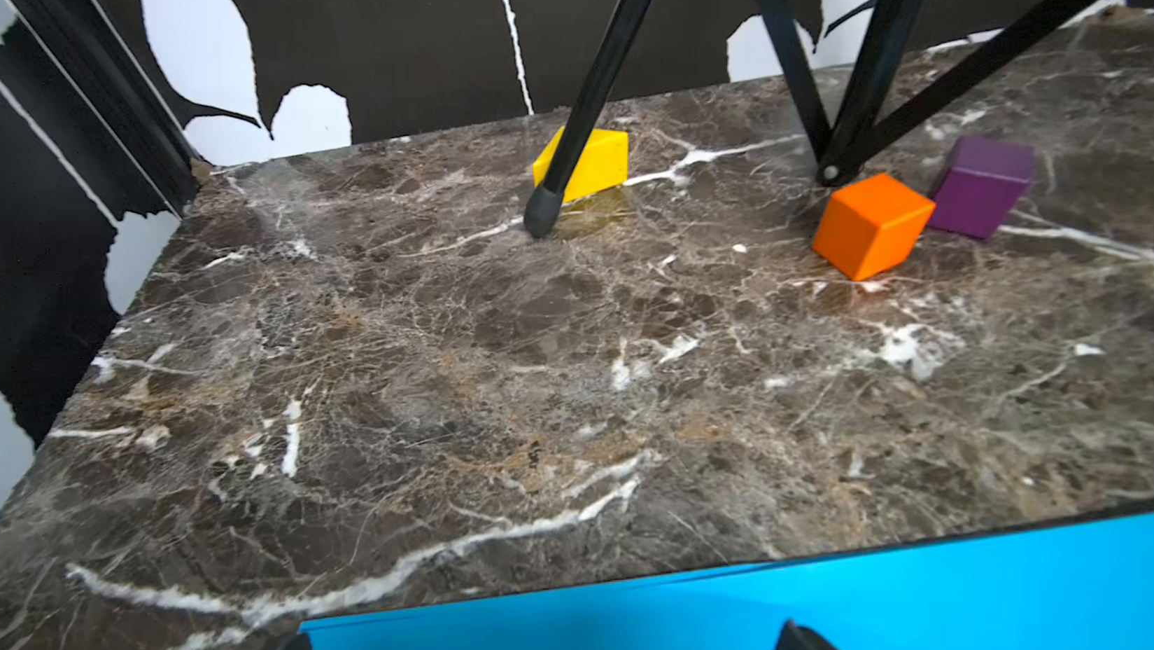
the purple block at (984, 179) depth (from camera)	0.211m
the orange block at (877, 214) depth (from camera)	0.204m
the orange block at (877, 214) span across	0.042m
estimated 3D distance, the purple block at (984, 179) to the orange block at (877, 214)	0.057m
